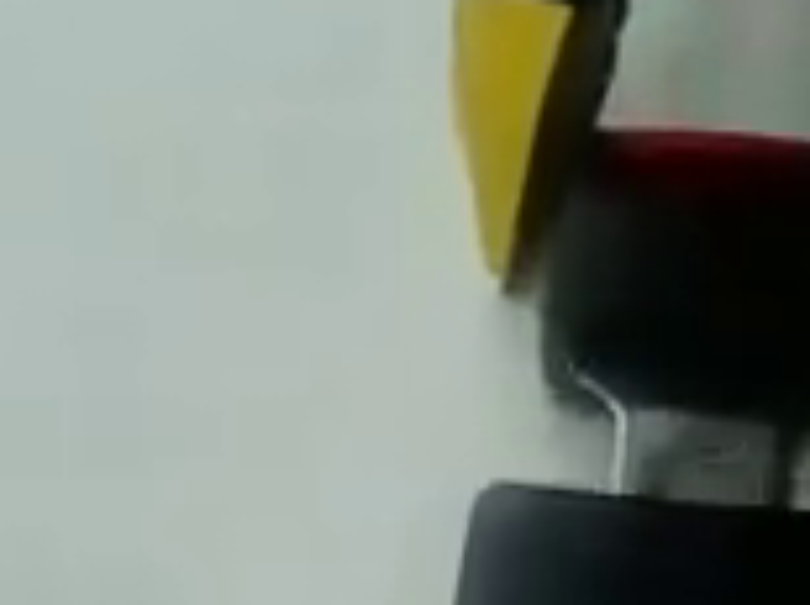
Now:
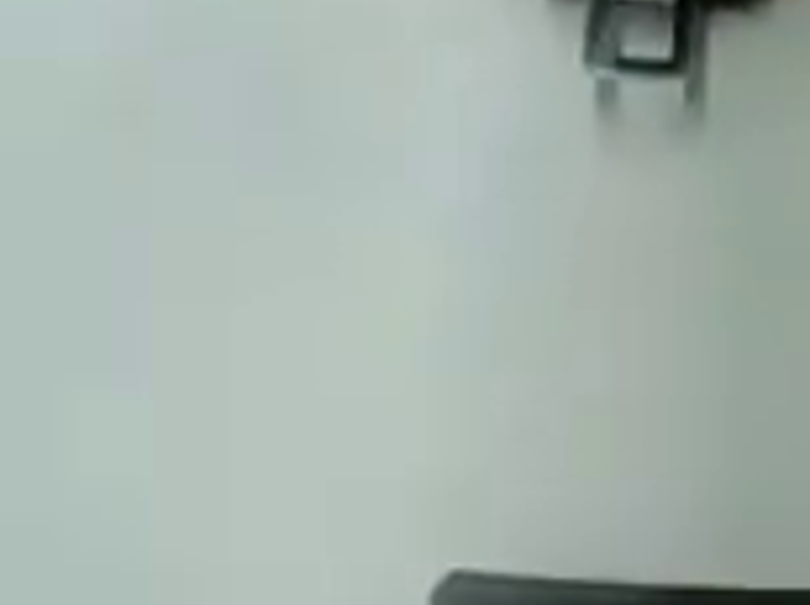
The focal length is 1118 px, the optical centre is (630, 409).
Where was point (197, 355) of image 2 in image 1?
[250, 348]
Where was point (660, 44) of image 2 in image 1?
moved
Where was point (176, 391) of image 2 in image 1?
[227, 383]
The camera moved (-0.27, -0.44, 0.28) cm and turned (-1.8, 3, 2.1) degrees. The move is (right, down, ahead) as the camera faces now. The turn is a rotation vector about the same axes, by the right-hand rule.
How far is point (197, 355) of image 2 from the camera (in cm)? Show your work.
Match in image 1: (250, 348)
Lens distortion: too large to triangulate
Estimated depth ~ 17.3 cm
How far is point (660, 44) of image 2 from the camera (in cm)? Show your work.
Match in image 1: it moved, so can't triangulate
Estimated depth ~ 22.1 cm
